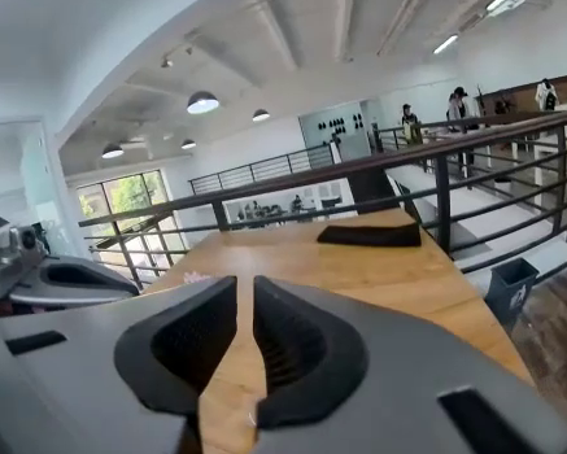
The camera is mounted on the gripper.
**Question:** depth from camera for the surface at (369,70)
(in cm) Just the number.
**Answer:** 484.0

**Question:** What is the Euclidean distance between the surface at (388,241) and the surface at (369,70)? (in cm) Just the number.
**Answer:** 684.8

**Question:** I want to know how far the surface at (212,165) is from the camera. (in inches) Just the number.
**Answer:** 266.9

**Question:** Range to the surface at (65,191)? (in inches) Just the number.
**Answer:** 55.1

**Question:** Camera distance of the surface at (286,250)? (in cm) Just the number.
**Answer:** 77.2

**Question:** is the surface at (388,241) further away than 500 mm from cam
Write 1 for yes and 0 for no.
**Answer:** 1

